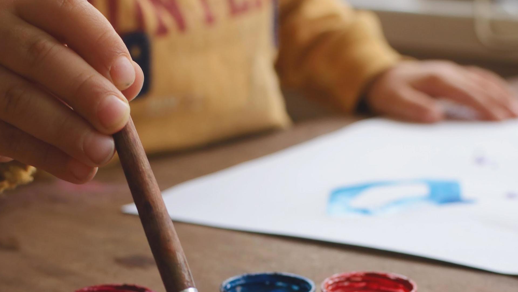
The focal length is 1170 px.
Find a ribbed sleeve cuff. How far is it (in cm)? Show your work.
Pixel: (359, 65)
Endpoints: (340, 110), (374, 18)
Apparent size = sqrt((374 - 340)^2 + (110 - 18)^2) = 98 px
True size ≈ 5.8 cm
Depth = focal length * true size / apparent size = 1170 * 5.8 / 98 = 69.2 cm
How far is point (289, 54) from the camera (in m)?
0.749
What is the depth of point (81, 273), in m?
0.413
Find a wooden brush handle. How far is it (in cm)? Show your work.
Pixel: (152, 211)
Endpoints: (122, 128), (181, 290)
Apparent size = sqrt((181 - 122)^2 + (290 - 128)^2) = 172 px
True size ≈ 4.7 cm
Depth = focal length * true size / apparent size = 1170 * 4.7 / 172 = 32.0 cm
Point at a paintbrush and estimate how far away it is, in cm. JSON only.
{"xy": [181, 286], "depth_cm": 31.5}
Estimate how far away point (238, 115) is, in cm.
64.8
